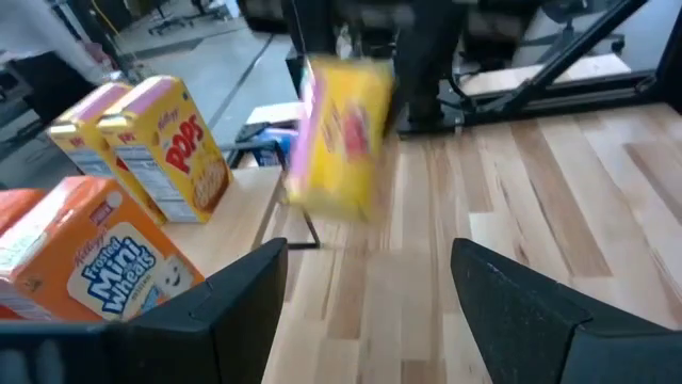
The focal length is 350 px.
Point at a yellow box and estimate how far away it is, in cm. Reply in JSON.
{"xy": [346, 86], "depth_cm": 15.8}
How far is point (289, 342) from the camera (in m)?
0.389
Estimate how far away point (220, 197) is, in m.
0.364
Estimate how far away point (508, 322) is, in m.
0.077
